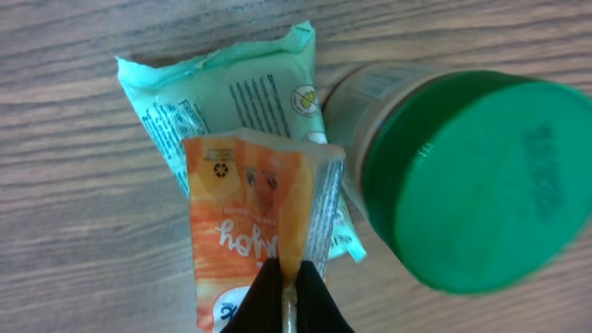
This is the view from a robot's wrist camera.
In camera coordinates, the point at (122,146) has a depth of 5.5 inches.
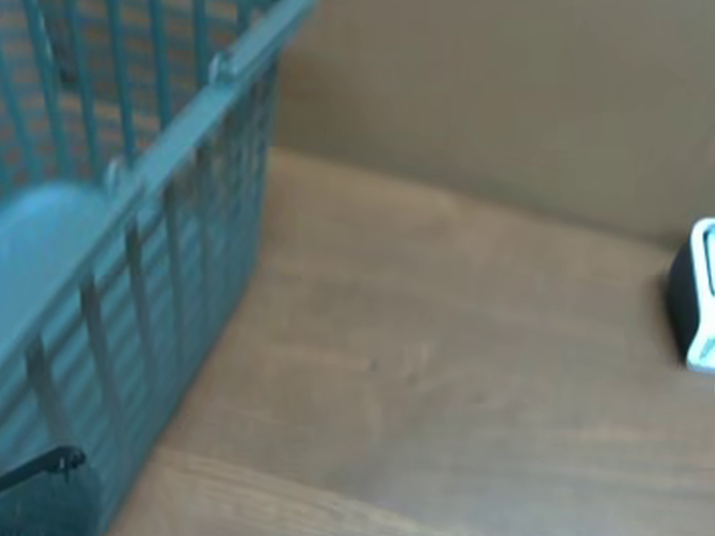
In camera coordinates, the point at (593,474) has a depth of 19.6 inches.
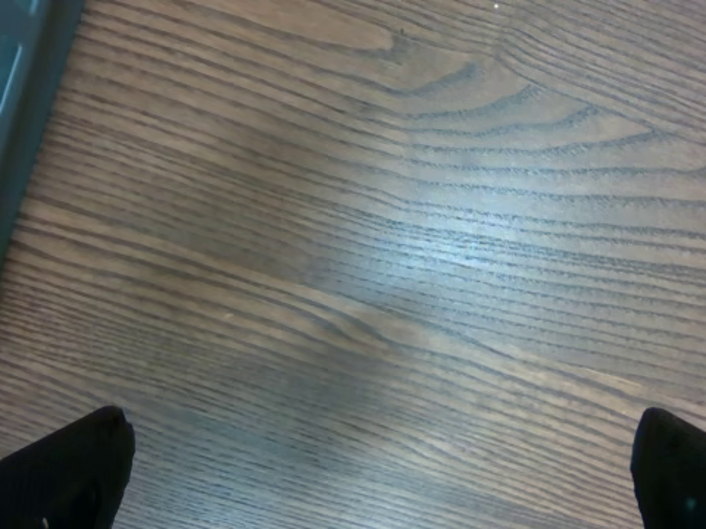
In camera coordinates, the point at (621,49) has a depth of 8.7 inches.
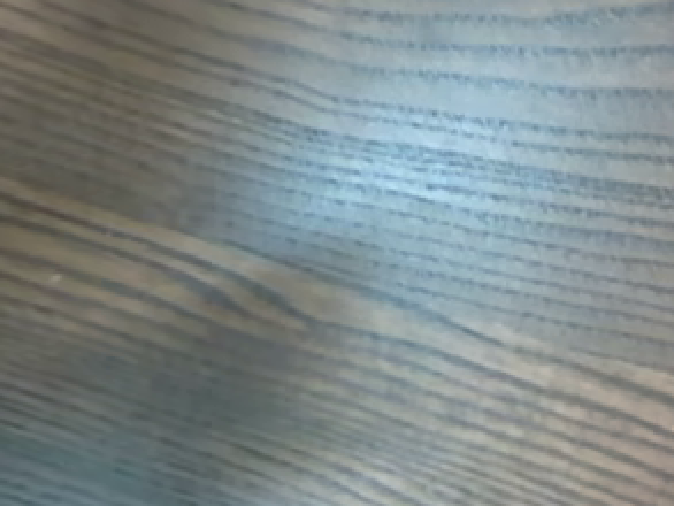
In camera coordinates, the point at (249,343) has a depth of 8.8 inches.
